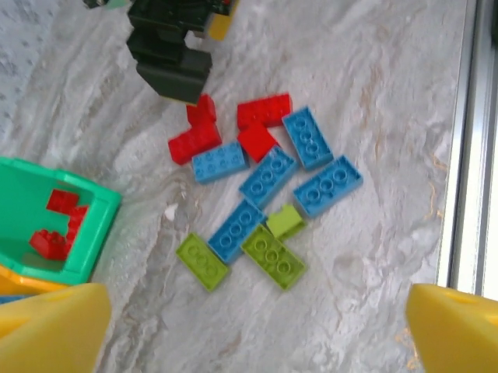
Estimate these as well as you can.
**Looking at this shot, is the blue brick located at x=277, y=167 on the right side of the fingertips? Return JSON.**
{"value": true}

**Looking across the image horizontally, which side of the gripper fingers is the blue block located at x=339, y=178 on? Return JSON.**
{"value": "right"}

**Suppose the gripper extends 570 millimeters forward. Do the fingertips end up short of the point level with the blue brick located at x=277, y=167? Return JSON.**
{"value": false}

